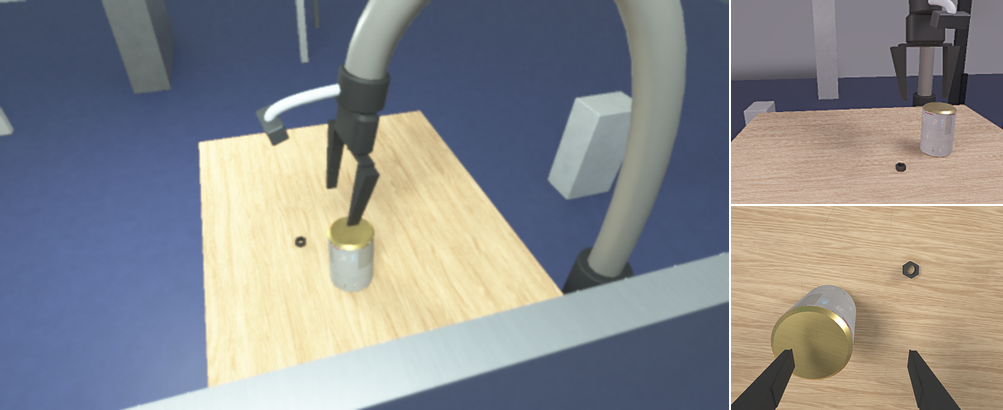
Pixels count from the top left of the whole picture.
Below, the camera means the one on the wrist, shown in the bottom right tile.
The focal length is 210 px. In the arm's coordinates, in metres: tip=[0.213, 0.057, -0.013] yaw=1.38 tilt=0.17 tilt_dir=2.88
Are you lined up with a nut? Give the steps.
Nut: at (915, 272)
Going straight down, the gripper lands at: (852, 343)
Error right in the image: about 0.077 m
Error up in the image: about 0.054 m
Image right, in the arm's axes = (cos(yaw), sin(yaw)) = (cos(1.38), sin(1.38)) = (0.190, 0.982)
Image up, in the arm's axes = (-sin(yaw), cos(yaw)) = (-0.982, 0.190)
Move = error right * image right + error up * image up = 0.077 * (0.190, 0.982) + 0.054 * (-0.982, 0.190) = (-0.038, 0.086) m
Goal = tip + move = (0.213, 0.057) + (-0.038, 0.086) = (0.175, 0.143) m
Distance to move = sqrt((-0.038)^2 + 0.086^2) = 0.094 m
Lined up (within 0.02 m)? 0.094 >= 0.02, so no
